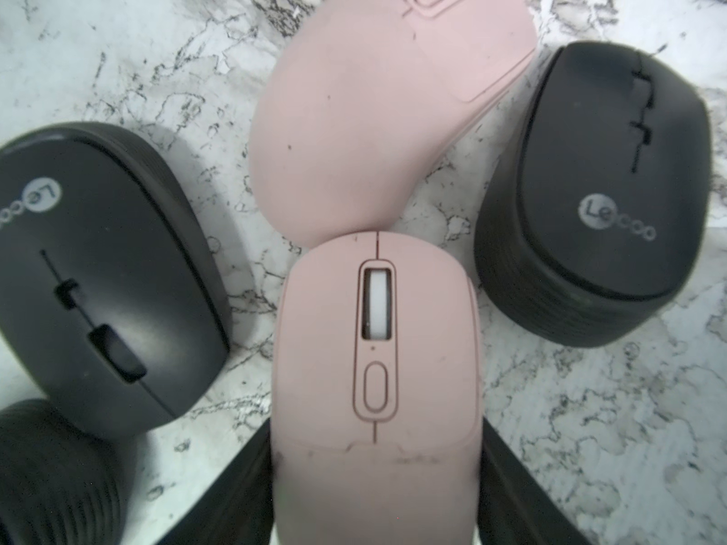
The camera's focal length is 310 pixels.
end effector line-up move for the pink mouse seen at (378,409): 1 mm left, then 31 mm up
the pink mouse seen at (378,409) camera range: 68 mm
